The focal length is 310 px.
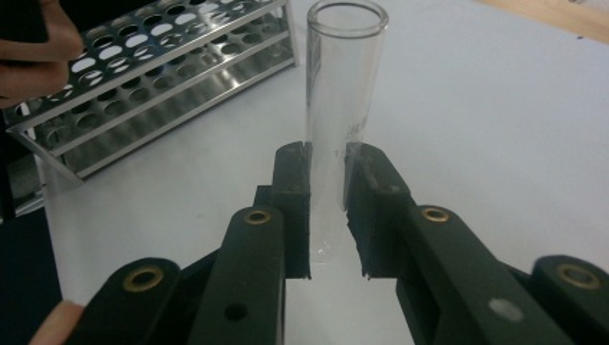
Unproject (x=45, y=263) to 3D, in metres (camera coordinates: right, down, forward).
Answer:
(-0.226, 0.079, 0.271)

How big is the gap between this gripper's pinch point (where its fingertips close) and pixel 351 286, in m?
0.10

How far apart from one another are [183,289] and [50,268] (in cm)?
28.9

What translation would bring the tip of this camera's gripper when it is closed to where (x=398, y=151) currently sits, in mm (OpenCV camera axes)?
(68, -26, 138)

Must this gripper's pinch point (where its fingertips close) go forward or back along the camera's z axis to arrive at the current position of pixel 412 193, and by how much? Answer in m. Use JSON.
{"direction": "forward", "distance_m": 0.115}

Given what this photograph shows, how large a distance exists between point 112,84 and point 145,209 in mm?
100

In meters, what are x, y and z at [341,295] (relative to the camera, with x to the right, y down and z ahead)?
(0.023, 0.075, 0.192)

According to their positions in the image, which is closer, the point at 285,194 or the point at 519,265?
the point at 285,194

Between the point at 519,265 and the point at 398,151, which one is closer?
the point at 519,265

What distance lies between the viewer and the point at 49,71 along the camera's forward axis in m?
0.17

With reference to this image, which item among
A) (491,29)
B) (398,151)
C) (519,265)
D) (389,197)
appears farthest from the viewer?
(491,29)

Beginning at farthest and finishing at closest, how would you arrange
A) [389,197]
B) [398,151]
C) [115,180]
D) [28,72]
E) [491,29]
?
1. [491,29]
2. [115,180]
3. [398,151]
4. [28,72]
5. [389,197]

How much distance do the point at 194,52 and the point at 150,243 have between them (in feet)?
0.58

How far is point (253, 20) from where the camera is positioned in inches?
11.92

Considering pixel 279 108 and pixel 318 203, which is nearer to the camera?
pixel 318 203

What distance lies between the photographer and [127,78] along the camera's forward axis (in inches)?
9.54

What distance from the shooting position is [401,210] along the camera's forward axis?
0.257 ft

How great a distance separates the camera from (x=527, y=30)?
1.060ft

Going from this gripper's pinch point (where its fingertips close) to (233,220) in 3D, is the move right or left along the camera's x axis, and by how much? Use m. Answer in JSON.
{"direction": "left", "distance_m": 0.026}

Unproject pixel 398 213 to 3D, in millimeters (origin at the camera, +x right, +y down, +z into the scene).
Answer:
(24, 10, 79)

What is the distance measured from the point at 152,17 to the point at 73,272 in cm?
23.1

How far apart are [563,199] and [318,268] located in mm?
173

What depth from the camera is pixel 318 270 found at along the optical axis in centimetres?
20.3

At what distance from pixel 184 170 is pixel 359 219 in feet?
0.71

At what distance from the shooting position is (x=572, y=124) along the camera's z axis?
0.806 feet

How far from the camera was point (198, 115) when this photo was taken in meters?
0.31

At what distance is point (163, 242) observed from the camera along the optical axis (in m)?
0.23
